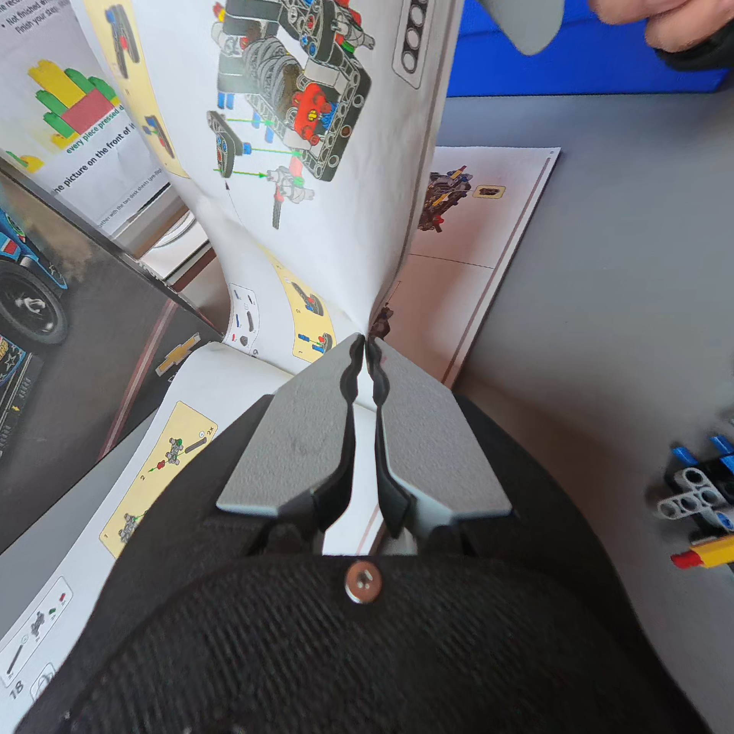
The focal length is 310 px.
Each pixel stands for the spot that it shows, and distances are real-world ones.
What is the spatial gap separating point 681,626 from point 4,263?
34.8 cm

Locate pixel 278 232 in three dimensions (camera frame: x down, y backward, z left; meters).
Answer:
(-0.057, -0.129, 0.037)

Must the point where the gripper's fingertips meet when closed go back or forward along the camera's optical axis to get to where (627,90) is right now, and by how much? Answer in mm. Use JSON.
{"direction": "forward", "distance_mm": 101}

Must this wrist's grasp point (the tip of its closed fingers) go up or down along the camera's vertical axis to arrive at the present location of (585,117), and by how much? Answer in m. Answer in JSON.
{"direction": "up", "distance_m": 0.197}

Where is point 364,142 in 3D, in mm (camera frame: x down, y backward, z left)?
(-79, -108, 1)

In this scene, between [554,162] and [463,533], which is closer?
[463,533]

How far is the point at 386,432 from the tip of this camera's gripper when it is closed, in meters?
0.077

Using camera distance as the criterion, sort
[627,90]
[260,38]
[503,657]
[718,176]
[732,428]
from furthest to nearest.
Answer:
[627,90] > [718,176] > [732,428] > [260,38] > [503,657]

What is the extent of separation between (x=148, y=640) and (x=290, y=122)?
0.453 ft

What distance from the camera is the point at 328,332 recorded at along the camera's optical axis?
187 millimetres

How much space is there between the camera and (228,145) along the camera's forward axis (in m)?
0.119

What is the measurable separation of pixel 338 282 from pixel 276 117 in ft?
0.193

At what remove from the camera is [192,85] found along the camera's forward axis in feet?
0.370

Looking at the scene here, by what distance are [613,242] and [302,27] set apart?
21.3 cm

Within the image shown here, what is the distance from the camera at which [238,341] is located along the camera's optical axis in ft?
0.812

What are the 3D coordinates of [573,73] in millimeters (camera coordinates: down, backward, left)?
(-248, -260, -174)

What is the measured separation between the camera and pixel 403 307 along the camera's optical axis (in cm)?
22.5

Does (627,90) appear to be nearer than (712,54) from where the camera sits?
No

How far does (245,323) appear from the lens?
0.230 m

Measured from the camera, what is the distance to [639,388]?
163 millimetres

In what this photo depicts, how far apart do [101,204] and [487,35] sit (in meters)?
0.353

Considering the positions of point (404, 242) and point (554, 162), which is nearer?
point (404, 242)

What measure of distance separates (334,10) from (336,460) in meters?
0.133

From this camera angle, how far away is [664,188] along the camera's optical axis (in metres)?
0.210

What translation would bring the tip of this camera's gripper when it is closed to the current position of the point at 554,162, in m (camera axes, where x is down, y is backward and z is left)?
(-0.147, -0.092, -0.149)

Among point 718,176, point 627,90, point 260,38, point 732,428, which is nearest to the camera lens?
point 260,38

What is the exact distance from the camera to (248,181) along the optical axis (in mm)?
123
